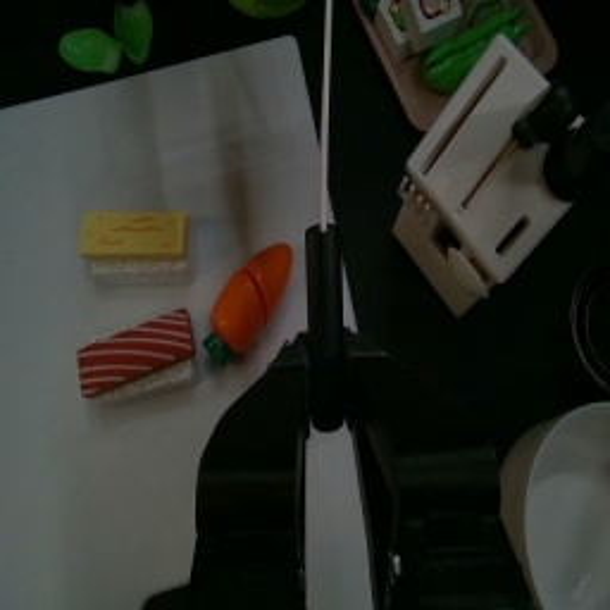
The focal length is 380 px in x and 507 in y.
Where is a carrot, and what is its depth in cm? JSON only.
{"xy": [249, 296], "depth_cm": 27.1}
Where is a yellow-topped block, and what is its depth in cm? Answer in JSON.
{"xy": [134, 239], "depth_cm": 28.4}
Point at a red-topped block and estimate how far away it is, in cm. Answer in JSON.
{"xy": [134, 353], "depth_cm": 26.4}
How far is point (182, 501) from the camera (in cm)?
26.6
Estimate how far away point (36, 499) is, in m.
0.267
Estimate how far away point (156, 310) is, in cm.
30.2
